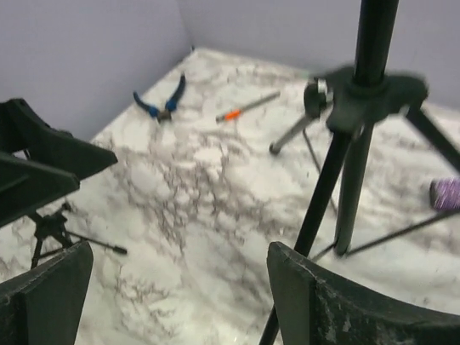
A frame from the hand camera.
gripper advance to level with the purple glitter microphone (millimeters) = 198
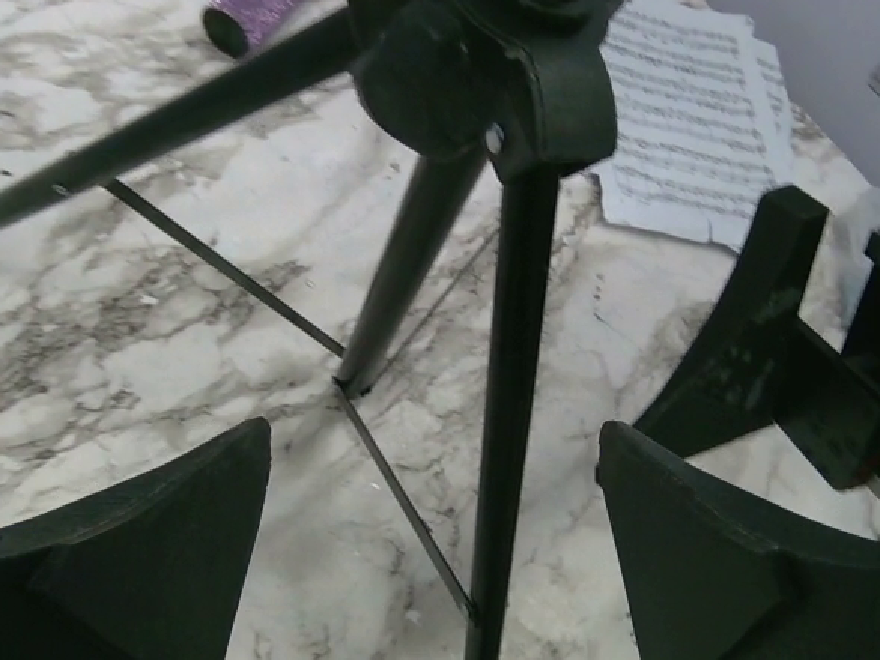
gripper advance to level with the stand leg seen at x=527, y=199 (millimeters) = 26
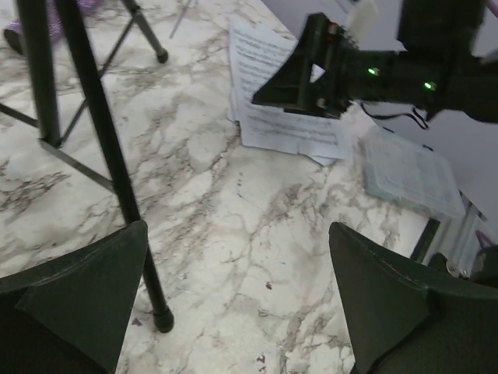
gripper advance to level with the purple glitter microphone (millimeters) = 276
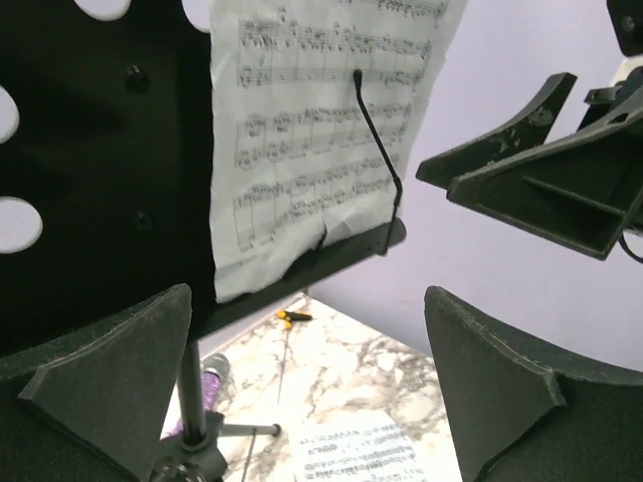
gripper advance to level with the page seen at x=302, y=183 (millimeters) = 112
